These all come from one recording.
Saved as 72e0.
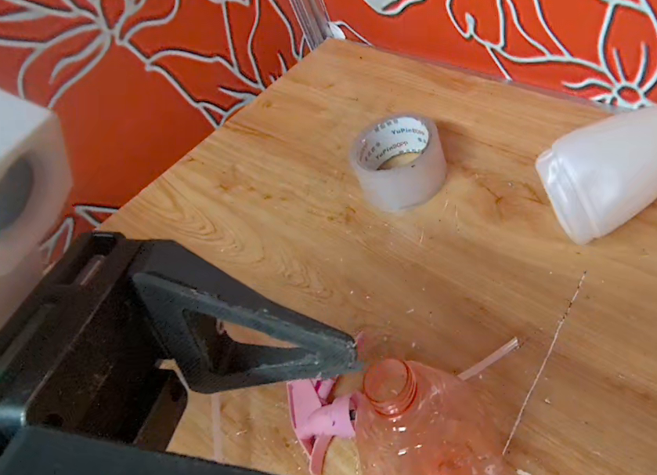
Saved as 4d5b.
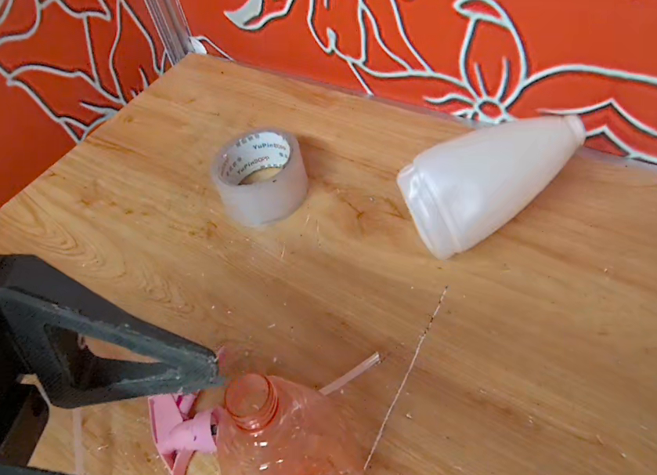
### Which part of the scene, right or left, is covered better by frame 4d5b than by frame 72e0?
right

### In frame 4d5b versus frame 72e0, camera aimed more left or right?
right

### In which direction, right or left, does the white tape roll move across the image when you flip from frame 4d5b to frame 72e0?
right

